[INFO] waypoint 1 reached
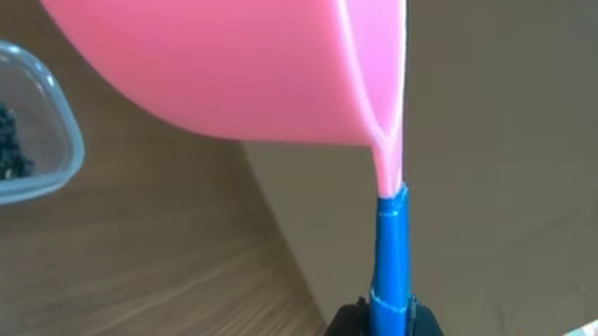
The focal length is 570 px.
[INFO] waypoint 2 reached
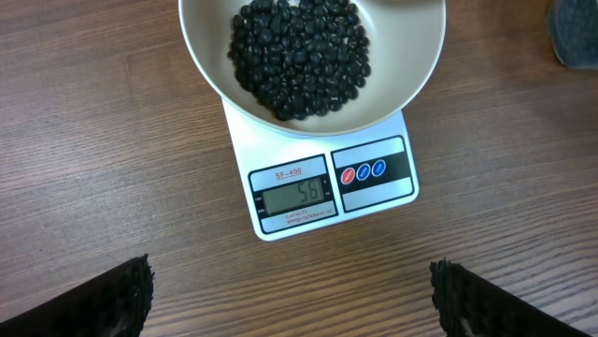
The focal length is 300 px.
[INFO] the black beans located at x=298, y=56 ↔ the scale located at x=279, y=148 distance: 7.6 cm
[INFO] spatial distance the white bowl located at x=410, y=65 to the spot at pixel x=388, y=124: 6.6 cm
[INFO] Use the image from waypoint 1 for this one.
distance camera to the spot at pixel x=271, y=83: 6.3 cm
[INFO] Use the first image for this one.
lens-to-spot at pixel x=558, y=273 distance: 69.5 cm
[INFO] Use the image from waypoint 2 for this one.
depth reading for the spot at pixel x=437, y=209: 29.1 cm
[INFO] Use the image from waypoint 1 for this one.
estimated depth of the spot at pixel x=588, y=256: 68.0 cm
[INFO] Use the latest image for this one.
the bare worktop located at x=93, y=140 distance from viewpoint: 26.6 cm
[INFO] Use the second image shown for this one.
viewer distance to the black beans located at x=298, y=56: 24.0 cm
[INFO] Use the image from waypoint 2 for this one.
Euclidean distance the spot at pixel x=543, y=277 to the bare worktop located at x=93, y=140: 44.5 cm
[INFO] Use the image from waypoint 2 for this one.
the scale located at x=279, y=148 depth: 25.7 cm
